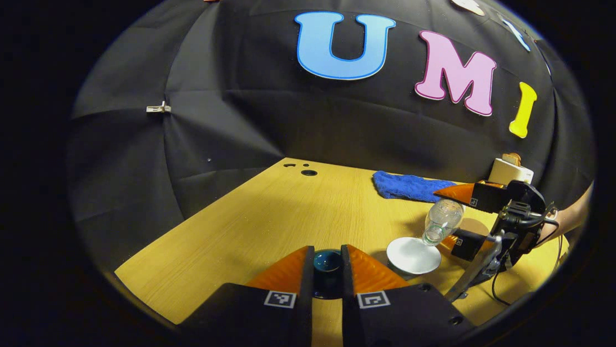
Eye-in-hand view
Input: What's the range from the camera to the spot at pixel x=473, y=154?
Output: 46.7 centimeters.
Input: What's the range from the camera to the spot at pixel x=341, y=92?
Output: 50.6 centimeters.
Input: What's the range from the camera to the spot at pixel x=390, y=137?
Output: 54.8 centimeters.
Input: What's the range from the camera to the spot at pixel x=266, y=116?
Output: 61.7 centimeters.
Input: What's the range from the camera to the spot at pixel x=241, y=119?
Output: 63.0 centimeters.
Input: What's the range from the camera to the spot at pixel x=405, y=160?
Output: 57.8 centimeters.
